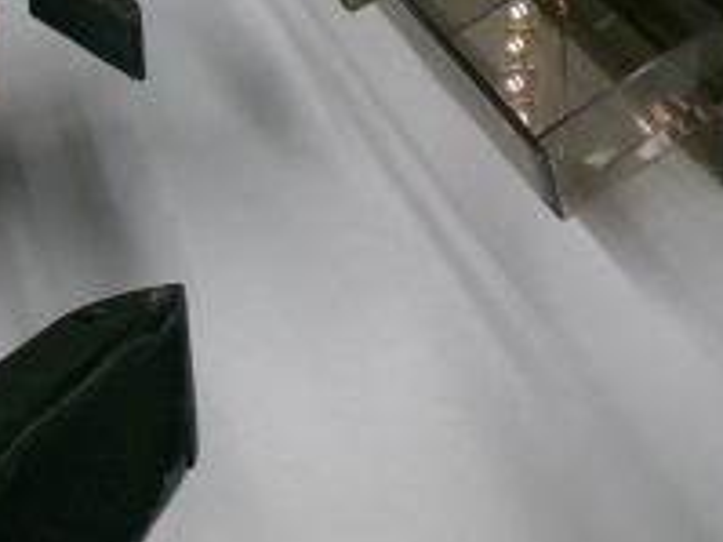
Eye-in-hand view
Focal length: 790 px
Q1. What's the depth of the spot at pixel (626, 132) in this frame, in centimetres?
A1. Estimated at 19 centimetres.

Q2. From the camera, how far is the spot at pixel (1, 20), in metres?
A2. Its depth is about 0.39 metres.

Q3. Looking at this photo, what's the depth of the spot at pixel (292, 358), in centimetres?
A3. Looks like 25 centimetres.

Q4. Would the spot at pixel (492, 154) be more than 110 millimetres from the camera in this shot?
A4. yes

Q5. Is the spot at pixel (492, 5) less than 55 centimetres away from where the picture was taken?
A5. yes

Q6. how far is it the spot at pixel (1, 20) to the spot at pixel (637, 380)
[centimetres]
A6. Approximately 33 centimetres.

